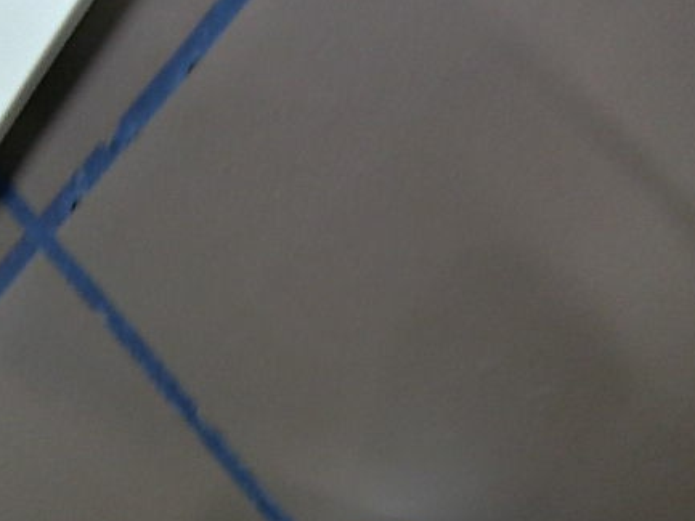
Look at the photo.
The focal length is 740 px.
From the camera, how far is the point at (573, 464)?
around 0.27 meters
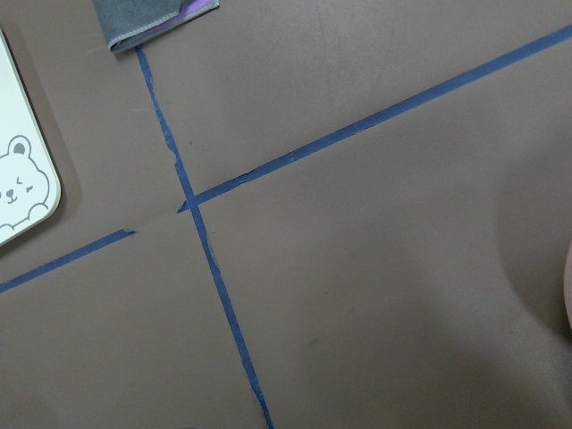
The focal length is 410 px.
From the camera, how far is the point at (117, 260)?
around 0.45 meters
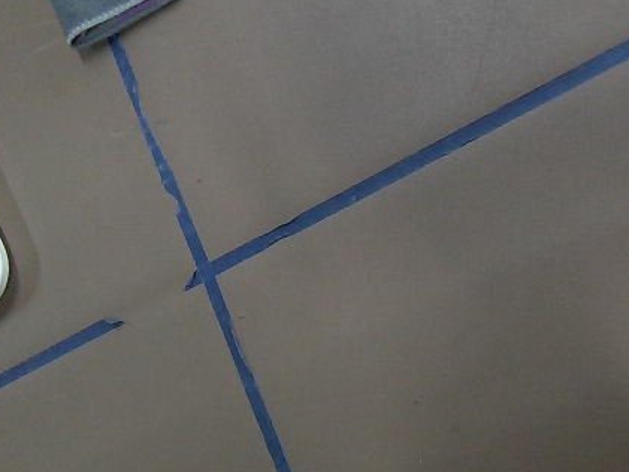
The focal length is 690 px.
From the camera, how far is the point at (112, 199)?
around 0.50 meters
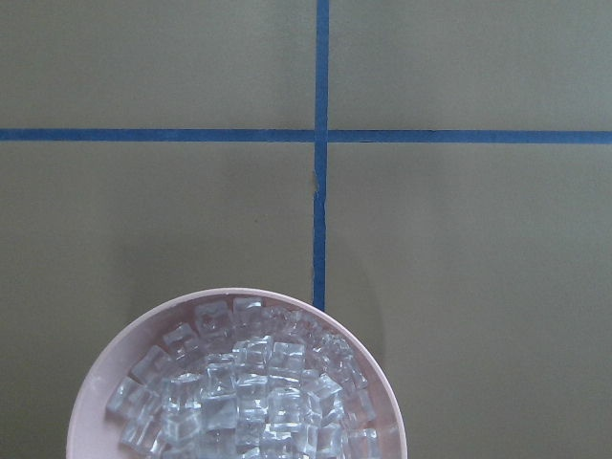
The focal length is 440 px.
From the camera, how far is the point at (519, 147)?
around 0.35 meters
